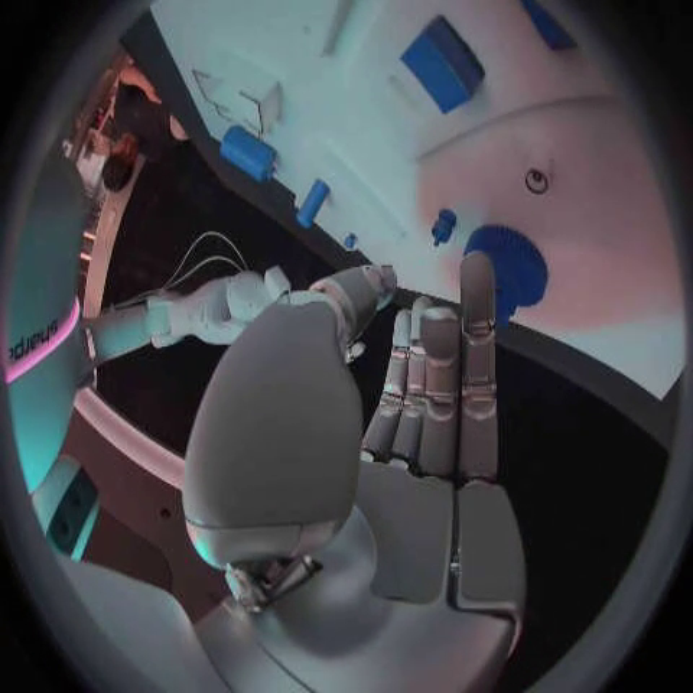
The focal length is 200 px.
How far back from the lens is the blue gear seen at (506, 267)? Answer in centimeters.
9.1
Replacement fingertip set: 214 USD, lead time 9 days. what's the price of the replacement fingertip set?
The replacement fingertip set costs 214 USD.
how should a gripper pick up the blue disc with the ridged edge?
Grip it across opposite sides of the rim with light, even pressure so the ridges don't get damaged.
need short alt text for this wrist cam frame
Robot hand beside a table of blue parts
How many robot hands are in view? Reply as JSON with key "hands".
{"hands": 2}
